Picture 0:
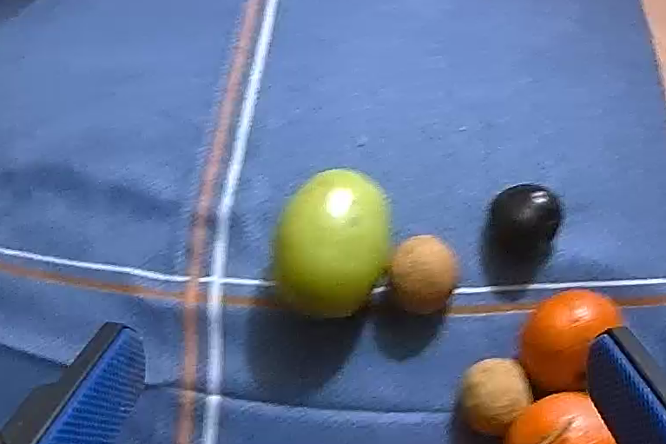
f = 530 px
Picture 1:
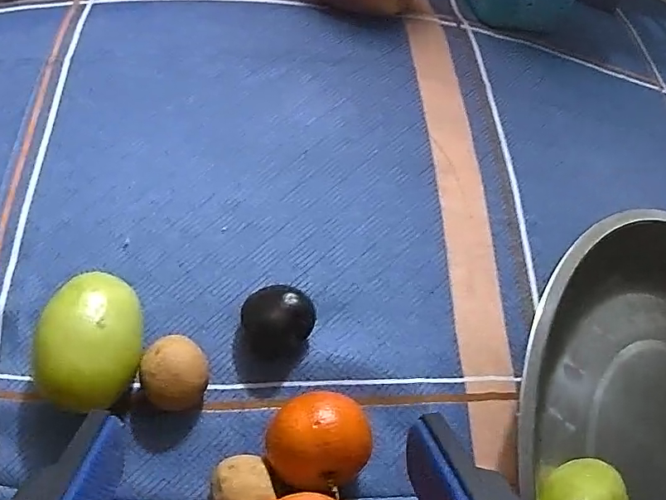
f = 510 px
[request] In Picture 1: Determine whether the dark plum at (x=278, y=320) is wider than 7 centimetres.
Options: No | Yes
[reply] No
